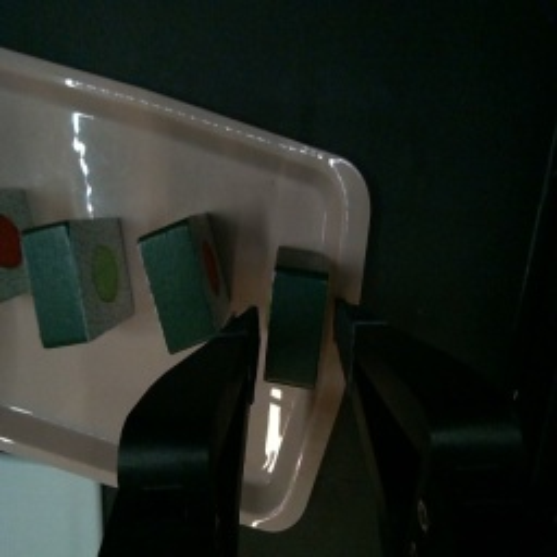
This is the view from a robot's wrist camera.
The distance from the camera to the pink tray at pixel (131, 133) is 0.157 meters.
The direct distance between the surface at (508, 253) and the surface at (16, 194) works out to 0.229 meters.
The distance between the lens and the surface at (25, 135) is 0.160 meters.
The depth of the surface at (449, 262) is 0.157 meters.
The difference in camera distance, the surface at (357, 518) minus the surface at (42, 90), is 0.029 meters.
The distance from the camera to the surface at (120, 275) is 0.158 meters.
The surface at (16, 194) has a depth from the camera of 0.158 meters.
The surface at (508, 253) is at a depth of 0.154 meters.
